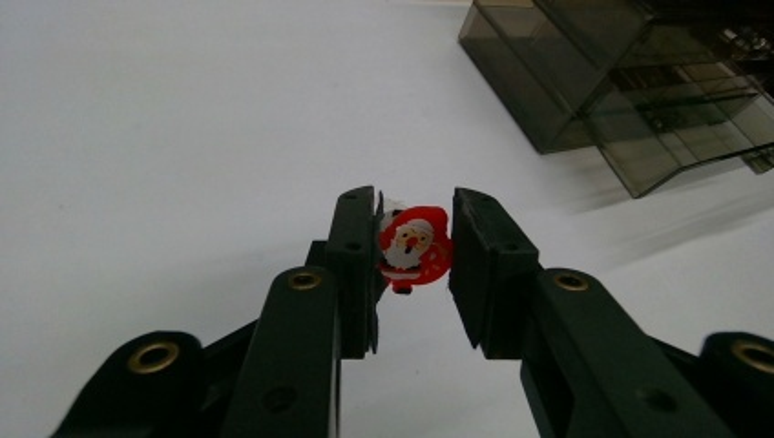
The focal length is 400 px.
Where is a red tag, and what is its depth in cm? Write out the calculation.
Position in the image: (415, 241)
Endpoints: (416, 207), (416, 283)
Apparent size = 283 - 207 = 76 px
True size ~ 2.0 cm
Depth = focal length * true size / apparent size = 400 * 2.0 / 76 = 10.5 cm
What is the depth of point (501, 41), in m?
0.29
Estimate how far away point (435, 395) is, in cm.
17.1
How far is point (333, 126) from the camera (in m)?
0.24
